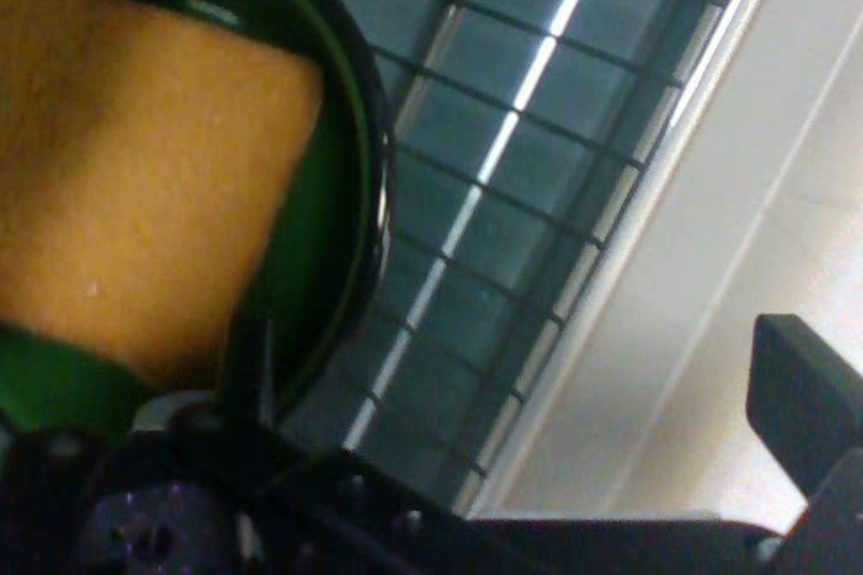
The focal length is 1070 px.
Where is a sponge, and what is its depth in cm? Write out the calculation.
Position in the image: (66, 191)
Endpoints: (1, 319), (127, 0)
Size in pixels = √((127 - 1)² + (319 - 0)²) = 343 px
Physical size ≈ 9.9 cm
Distance = focal length × physical size / size in pixels = 1070 × 9.9 / 343 = 30.9 cm
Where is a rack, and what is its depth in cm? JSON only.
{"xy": [557, 77], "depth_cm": 33.8}
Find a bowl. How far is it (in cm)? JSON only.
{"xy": [333, 191], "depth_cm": 30.9}
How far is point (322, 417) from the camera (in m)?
0.362
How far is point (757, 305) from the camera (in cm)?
29.3
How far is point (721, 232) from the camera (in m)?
0.297
